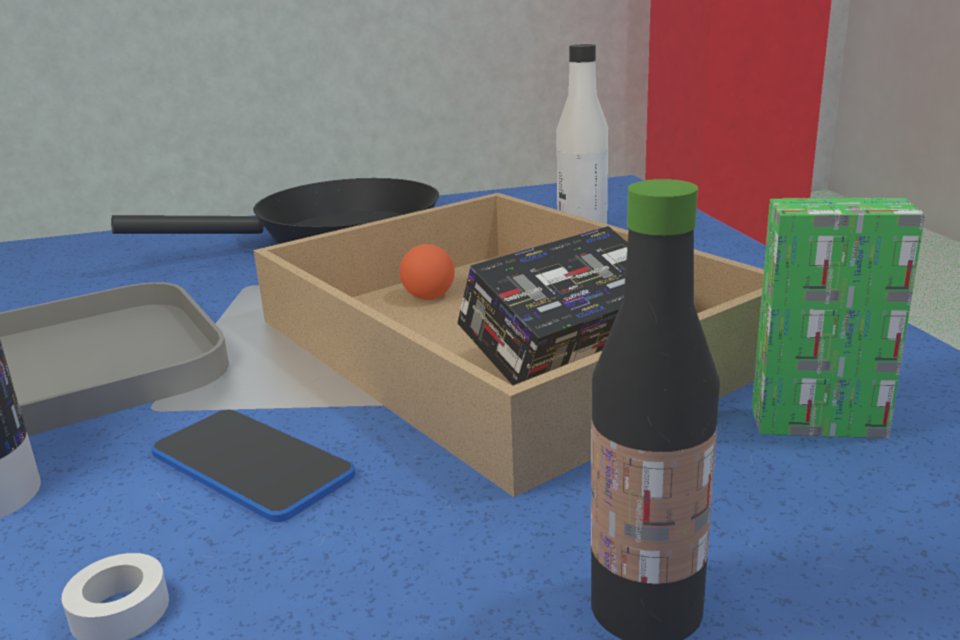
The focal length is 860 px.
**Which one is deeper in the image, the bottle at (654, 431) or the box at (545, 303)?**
The box is further.

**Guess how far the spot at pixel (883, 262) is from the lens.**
Maybe 56cm.

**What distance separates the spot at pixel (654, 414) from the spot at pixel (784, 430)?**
About 27cm, straight-line.

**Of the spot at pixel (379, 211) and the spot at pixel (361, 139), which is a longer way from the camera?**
The spot at pixel (361, 139) is further away.

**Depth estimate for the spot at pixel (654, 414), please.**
Its depth is about 39cm.

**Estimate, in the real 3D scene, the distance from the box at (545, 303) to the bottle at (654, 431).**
Somewhere around 30cm.

